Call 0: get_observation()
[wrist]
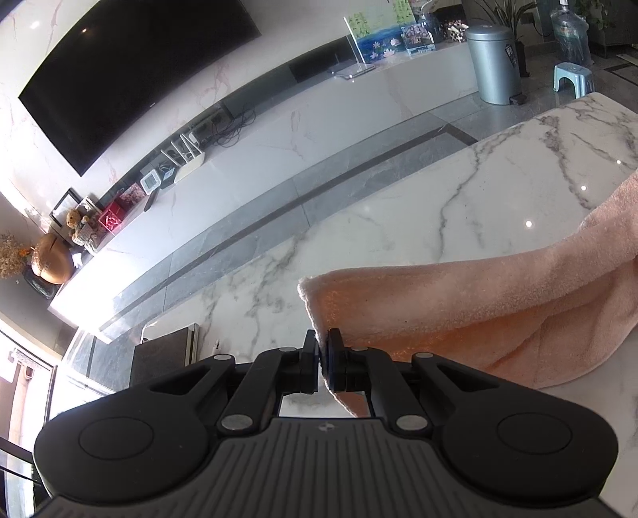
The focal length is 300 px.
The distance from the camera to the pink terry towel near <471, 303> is 6.1 in.
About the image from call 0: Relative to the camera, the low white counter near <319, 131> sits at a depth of 49.9 in.
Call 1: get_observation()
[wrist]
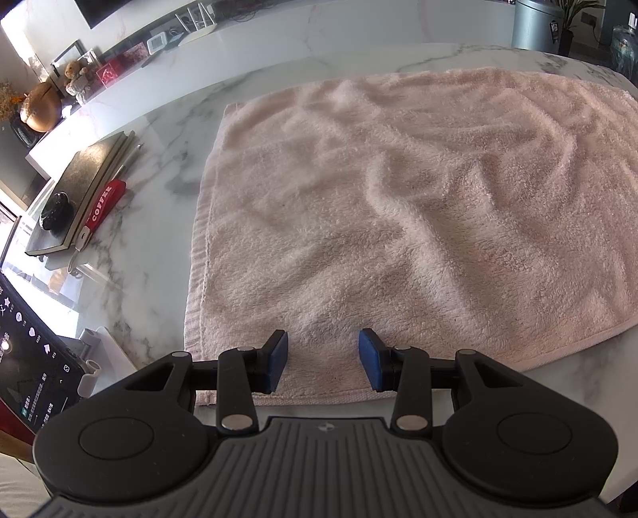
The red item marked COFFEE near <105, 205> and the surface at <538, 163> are 17.3 in apart.
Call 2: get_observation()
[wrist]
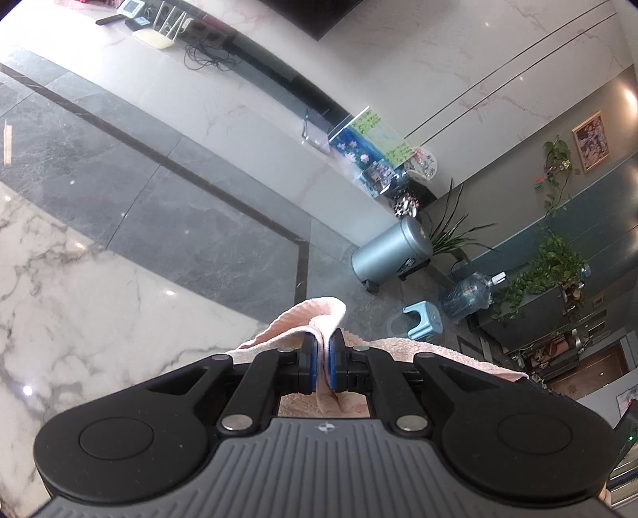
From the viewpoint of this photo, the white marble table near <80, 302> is 12.3 in away.
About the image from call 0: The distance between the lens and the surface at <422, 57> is 43.0 in.
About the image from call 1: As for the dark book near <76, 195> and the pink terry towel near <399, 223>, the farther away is the dark book.
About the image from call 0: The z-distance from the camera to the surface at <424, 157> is 42.7 in.
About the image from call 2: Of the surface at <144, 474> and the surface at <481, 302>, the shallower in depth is the surface at <144, 474>.
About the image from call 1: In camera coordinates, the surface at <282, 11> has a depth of 36.0 in.
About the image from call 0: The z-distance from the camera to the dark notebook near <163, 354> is 15.4 in.
